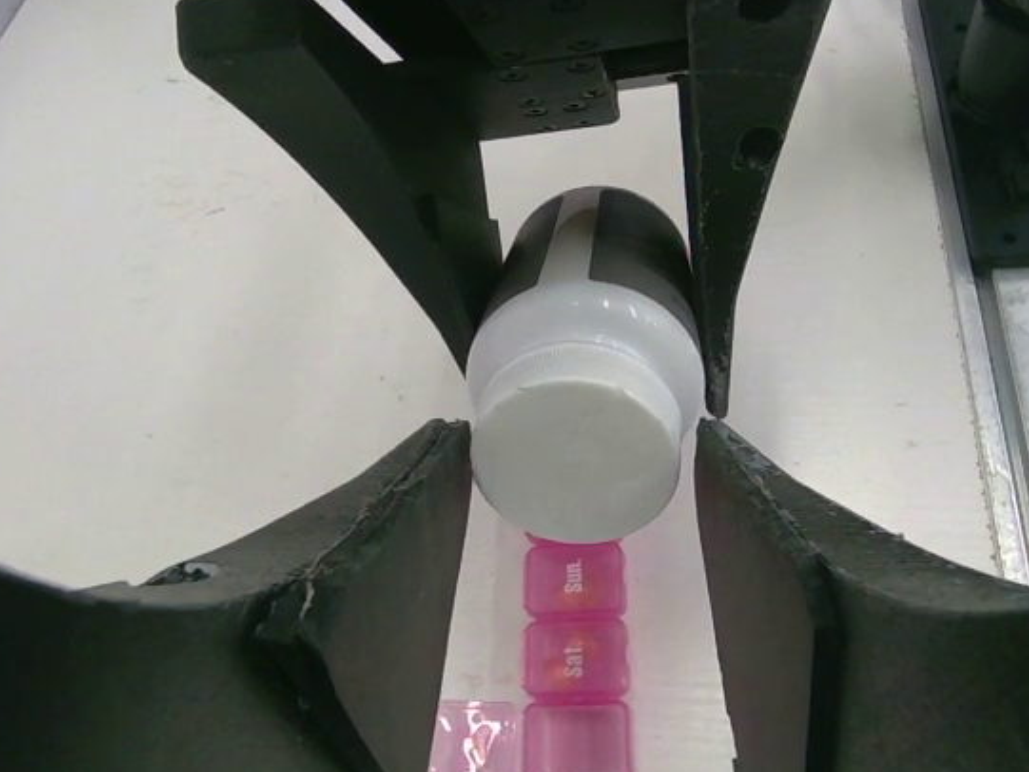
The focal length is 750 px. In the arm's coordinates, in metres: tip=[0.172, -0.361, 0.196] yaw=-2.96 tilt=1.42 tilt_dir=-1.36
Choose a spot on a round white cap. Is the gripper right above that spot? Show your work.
Round white cap: at (581, 426)
Spot straight below the gripper: (579, 438)
Gap right in the picture ≈ 0.004 m
Gap up in the picture ≈ -0.006 m
Picture right, in the arm's axes = (cos(yaw), sin(yaw)) = (cos(-2.96), sin(-2.96)) = (-0.984, -0.181)
Picture up, in the arm's axes = (-sin(yaw), cos(yaw)) = (0.181, -0.984)
Move = gap right * picture right + gap up * picture up = 0.004 * (-0.984, -0.181) + (-0.006) * (0.181, -0.984) = (-0.005, 0.005) m
Target = tip + move = (0.172, -0.361) + (-0.005, 0.005) = (0.167, -0.356) m
Distance to move = sqrt((-0.005)^2 + 0.005^2) = 0.007 m
Lined up (within 0.02 m)? 0.007 < 0.02, so yes
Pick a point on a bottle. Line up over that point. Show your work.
Bottle: at (584, 358)
Spot straight below the gripper: (579, 438)
Gap right in the picture ≈ 0.005 m
Gap up in the picture ≈ 0.006 m
Picture right, in the arm's axes = (cos(yaw), sin(yaw)) = (cos(-2.96), sin(-2.96)) = (-0.984, -0.181)
Picture up, in the arm's axes = (-sin(yaw), cos(yaw)) = (0.181, -0.984)
Move = gap right * picture right + gap up * picture up = 0.005 * (-0.984, -0.181) + 0.006 * (0.181, -0.984) = (-0.004, -0.007) m
Target = tip + move = (0.172, -0.361) + (-0.004, -0.007) = (0.168, -0.368) m
Distance to move = sqrt((-0.004)^2 + (-0.007)^2) = 0.008 m
Lined up before moving (within 0.02 m)? 0.008 < 0.02, so yes
